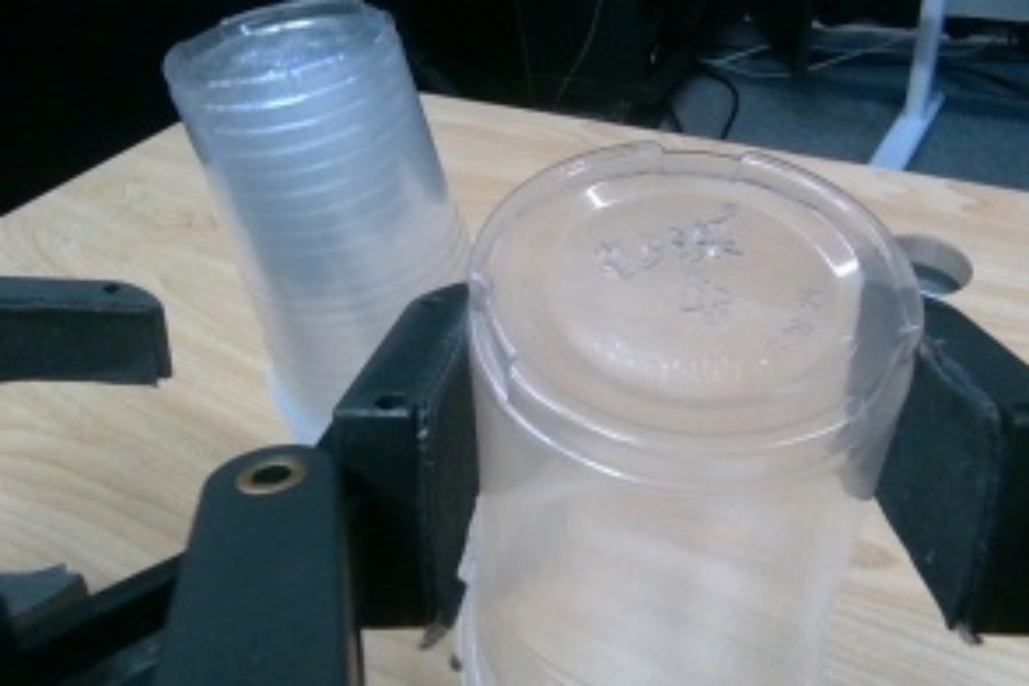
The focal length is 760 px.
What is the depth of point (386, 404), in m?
0.070
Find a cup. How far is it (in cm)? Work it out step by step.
Location: (698, 309)
Edge pixels: (479, 434), (885, 446)
Apparent size = sqrt((885 - 479)^2 + (446 - 434)^2) = 406 px
True size: about 4.3 cm
Depth = focal length * true size / apparent size = 760 * 4.3 / 406 = 8.0 cm
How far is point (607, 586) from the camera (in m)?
0.083
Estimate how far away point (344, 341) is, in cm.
18.5
